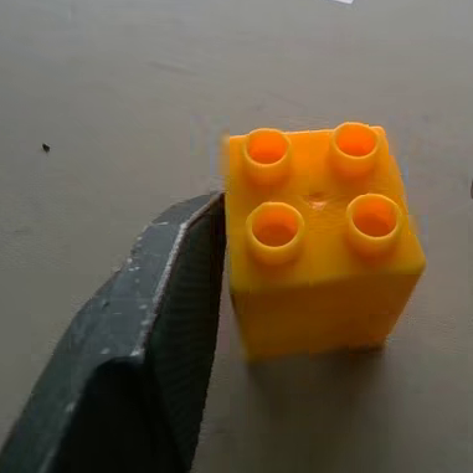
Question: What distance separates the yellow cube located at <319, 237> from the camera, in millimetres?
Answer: 84 millimetres, roughly.

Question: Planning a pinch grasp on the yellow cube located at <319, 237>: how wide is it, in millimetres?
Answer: It measures about 33 millimetres.

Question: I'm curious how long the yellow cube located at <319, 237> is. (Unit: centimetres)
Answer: Around 4.6 centimetres long.

